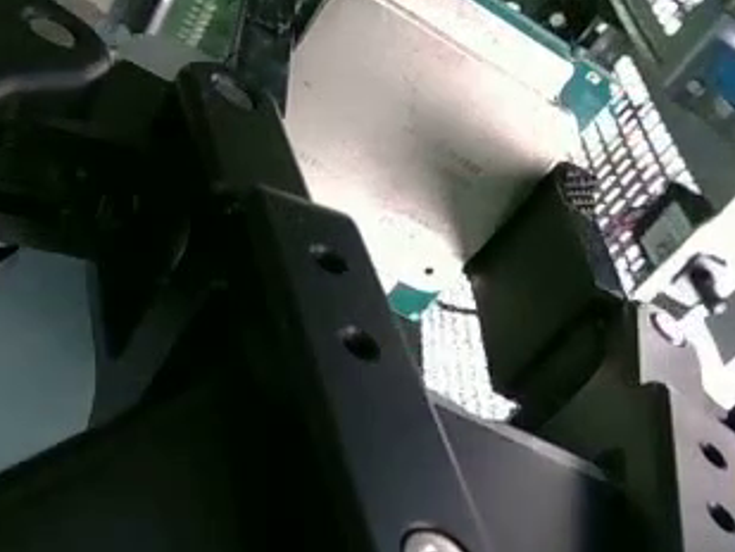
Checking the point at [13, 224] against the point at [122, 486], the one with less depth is the point at [122, 486].
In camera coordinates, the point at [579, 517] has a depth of 93 millimeters.
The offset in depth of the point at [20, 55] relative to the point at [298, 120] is -46 millimeters.
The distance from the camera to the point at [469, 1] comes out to 149 millimeters.
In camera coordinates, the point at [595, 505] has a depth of 96 millimeters.
